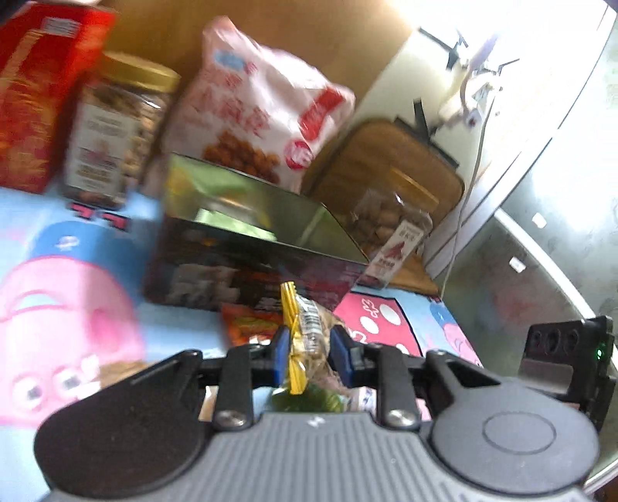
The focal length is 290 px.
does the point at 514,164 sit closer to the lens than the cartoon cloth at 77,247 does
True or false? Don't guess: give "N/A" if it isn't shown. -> False
